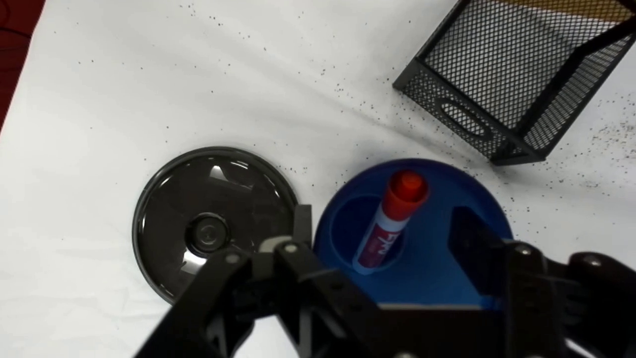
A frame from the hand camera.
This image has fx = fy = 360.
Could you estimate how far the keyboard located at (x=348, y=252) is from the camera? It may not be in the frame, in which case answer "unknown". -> unknown
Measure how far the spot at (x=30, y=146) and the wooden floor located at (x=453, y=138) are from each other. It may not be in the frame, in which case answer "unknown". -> unknown
Locate the dark round lid and estimate the distance from the camera (meters). It may not be in the frame, in which case answer "unknown". -> (x=169, y=224), 0.259 m
